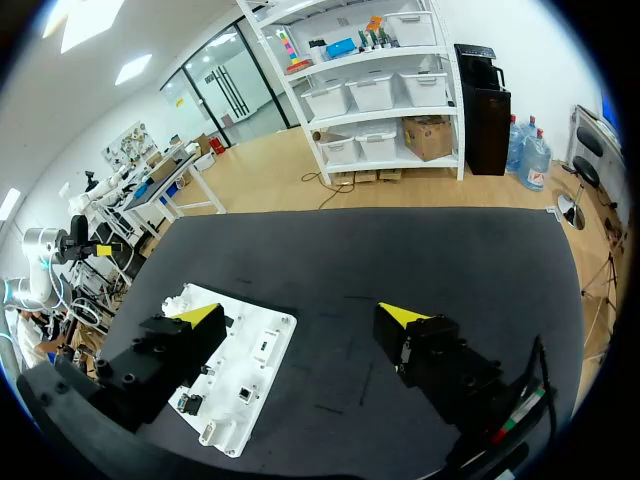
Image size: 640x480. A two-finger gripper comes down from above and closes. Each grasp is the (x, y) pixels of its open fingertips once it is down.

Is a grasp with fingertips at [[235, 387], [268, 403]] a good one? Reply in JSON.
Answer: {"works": true}

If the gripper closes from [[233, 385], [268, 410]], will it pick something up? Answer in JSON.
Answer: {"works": true}

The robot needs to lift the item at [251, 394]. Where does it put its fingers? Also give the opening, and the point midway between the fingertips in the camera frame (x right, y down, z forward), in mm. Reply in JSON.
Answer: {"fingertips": [[250, 410], [251, 380]], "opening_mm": 47, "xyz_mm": [-79, 220, 218]}

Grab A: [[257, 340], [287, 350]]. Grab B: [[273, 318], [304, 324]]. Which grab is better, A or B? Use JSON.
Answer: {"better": "A", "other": "misses"}

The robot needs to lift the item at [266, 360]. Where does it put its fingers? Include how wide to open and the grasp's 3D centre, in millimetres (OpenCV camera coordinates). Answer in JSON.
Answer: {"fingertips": [[258, 370], [279, 325]], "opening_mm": 74, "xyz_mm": [-56, 160, 263]}

